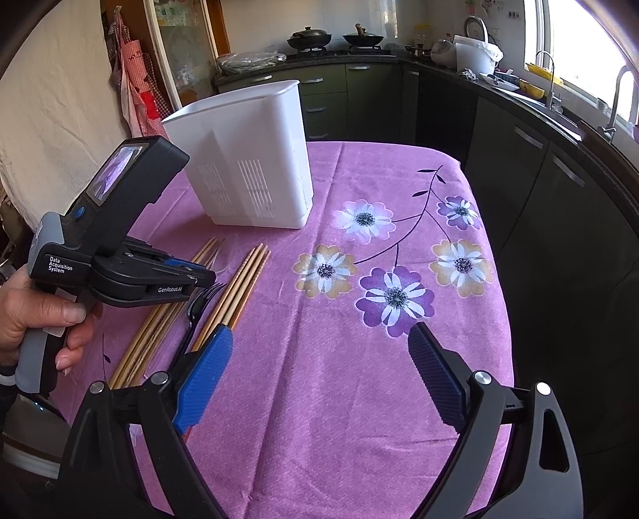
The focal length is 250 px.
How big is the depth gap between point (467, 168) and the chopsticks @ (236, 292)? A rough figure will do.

~658 mm

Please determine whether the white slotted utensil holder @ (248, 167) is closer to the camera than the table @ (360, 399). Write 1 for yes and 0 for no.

0

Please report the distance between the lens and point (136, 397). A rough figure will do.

~55 mm

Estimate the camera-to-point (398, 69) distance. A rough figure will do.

~1222 mm

